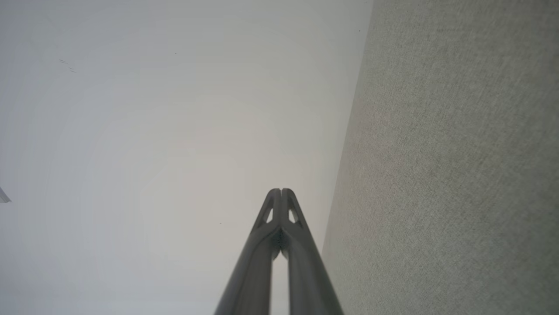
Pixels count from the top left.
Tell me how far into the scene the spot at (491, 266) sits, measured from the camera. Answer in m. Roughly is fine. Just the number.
0.12
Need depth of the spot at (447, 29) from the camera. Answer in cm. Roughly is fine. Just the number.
15
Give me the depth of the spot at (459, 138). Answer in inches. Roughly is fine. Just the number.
6
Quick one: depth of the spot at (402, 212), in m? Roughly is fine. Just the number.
0.20
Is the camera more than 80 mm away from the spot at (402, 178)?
yes
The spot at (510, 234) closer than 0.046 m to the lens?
no
